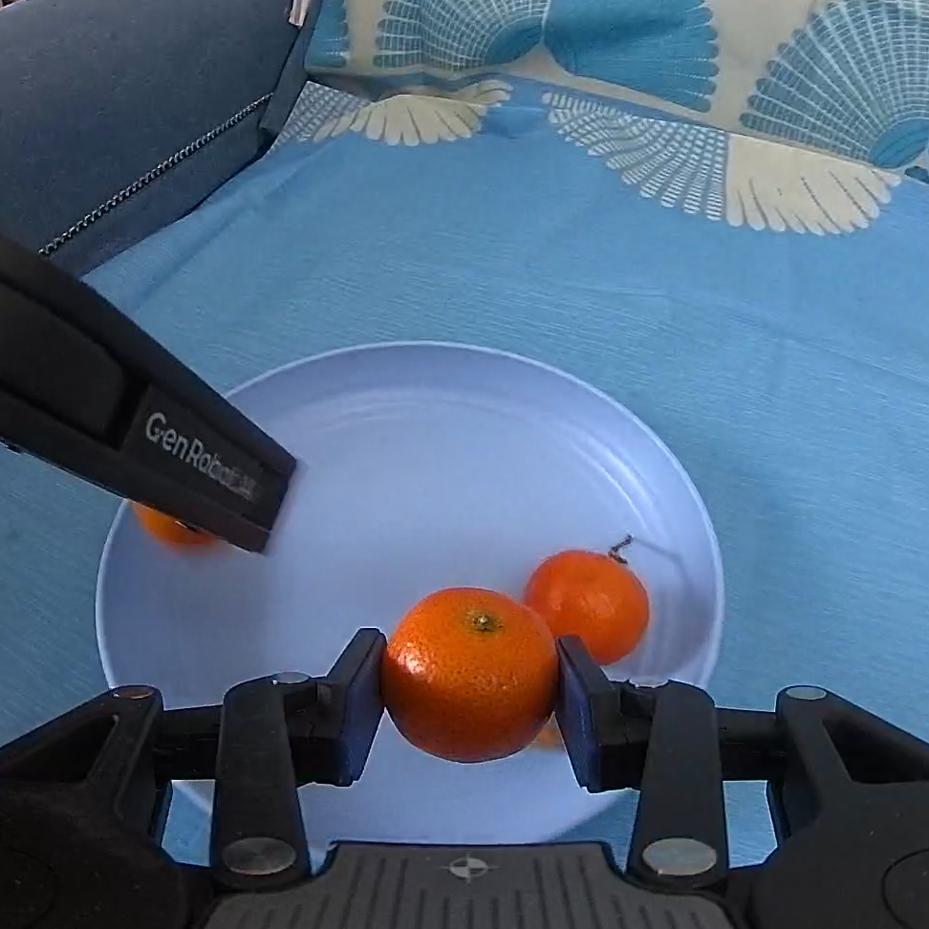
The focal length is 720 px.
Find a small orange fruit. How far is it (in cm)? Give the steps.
Position in the image: (587, 597)
Edge pixels: (571, 550), (605, 664)
Apparent span = √((605 − 571)² + (664 − 550)²) = 119 px
Actual span ≈ 3.4 cm
Distance = focal length × actual span ÷ apparent span = 720 × 3.4 ÷ 119 = 20.6 cm
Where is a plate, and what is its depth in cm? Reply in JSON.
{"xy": [443, 464], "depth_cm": 25.9}
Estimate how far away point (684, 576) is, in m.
0.214
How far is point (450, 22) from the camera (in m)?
0.456
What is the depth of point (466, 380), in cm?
27.5
